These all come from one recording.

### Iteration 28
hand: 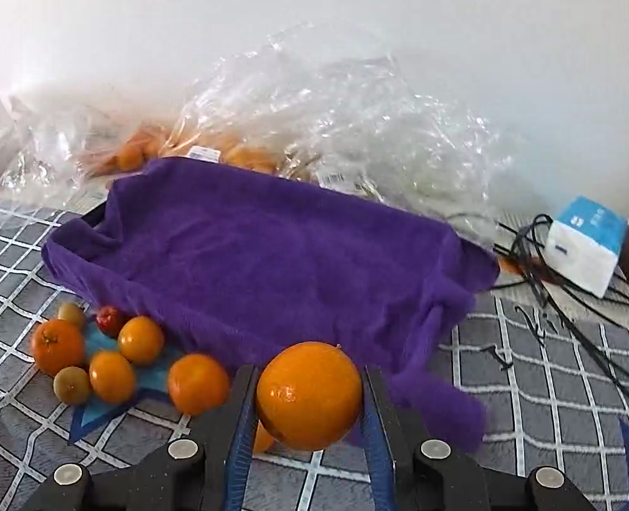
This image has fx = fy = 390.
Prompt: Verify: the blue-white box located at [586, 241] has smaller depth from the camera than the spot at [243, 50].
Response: yes

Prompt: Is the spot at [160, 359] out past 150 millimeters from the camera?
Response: yes

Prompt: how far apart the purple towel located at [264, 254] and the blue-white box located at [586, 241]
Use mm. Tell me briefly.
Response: I'd say 334 millimeters.


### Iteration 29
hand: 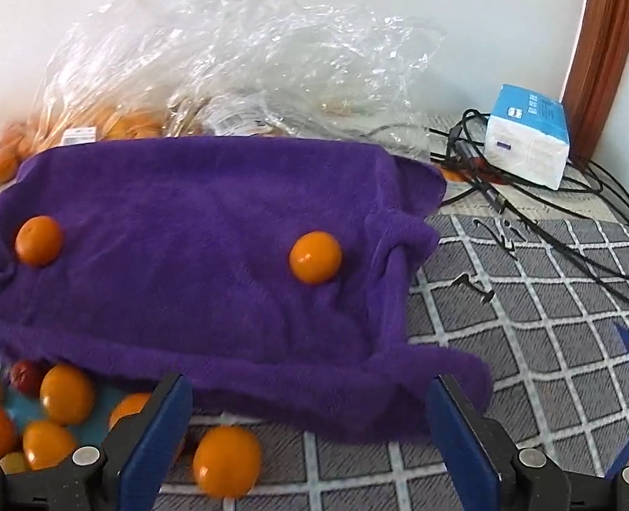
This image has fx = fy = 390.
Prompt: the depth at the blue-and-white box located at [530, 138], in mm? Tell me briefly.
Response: Somewhere near 323 millimeters.

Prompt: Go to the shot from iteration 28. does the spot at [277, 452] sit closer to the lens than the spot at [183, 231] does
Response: yes

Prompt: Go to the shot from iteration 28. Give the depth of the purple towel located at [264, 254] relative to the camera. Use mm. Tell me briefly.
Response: It's about 347 millimeters away.

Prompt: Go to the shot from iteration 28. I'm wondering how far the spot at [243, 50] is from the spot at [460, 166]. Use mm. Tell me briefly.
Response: Estimated: 326 millimeters.

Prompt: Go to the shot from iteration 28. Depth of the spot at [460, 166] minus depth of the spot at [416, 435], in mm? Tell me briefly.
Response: By about 337 millimeters.

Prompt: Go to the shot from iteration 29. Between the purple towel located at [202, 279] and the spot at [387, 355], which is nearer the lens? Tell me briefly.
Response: The spot at [387, 355] is closer to the camera.

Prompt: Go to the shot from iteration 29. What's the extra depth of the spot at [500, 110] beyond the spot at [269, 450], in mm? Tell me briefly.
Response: Close to 167 millimeters.

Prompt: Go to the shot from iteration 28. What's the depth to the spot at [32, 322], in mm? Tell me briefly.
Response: It's roughly 257 millimeters from the lens.

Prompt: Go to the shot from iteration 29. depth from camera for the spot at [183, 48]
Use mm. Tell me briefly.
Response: 351 millimeters from the camera.

